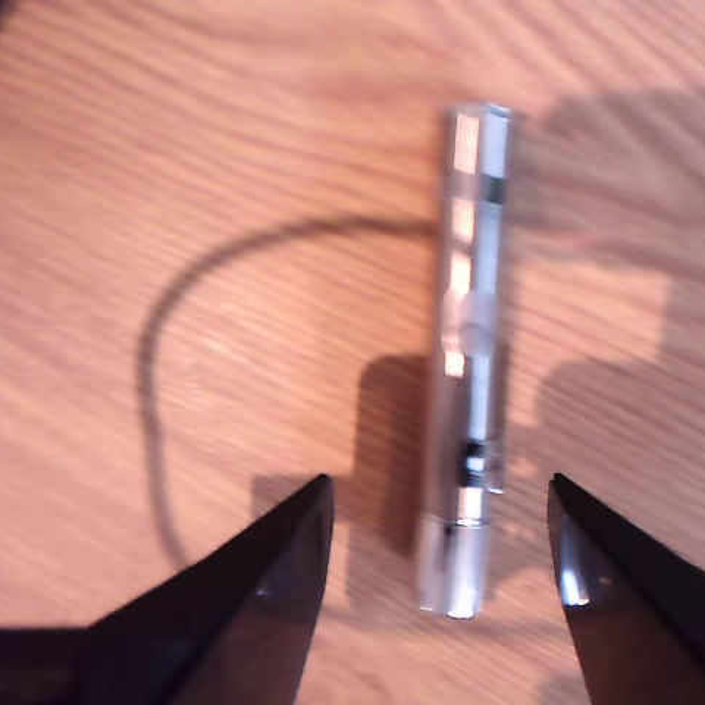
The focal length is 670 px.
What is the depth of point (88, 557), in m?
0.17
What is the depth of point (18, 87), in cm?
15.1
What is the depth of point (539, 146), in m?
0.15
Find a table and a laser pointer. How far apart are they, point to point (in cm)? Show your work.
Table: at (128, 191), depth ≈ 15.4 cm
Laser pointer: at (469, 353), depth ≈ 14.2 cm
Offset across the image ≈ 8.6 cm
Depth offset = 15.4 − 14.2 = 1.2 cm
Straight-line distance = √(offset across the image² + depth offset²) = √(8.6² + 1.2²) = 8.7 cm
